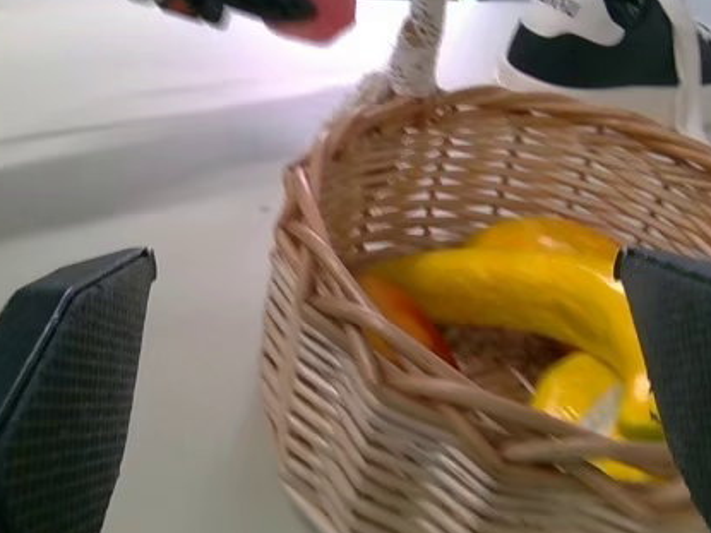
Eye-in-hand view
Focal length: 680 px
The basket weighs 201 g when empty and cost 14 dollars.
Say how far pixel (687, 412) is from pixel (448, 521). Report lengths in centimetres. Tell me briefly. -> That's roughly 11.1 cm.
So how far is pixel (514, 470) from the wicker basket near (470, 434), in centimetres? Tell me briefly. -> approx 1.3 cm
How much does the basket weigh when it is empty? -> The empty basket weighs 201 g.
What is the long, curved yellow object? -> A banana
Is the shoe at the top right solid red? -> No, it is black and white.
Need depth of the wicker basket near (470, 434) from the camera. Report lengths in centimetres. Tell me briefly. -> It's 16.5 cm away.
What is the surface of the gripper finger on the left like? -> It is dark with a fine, grid-like texture.
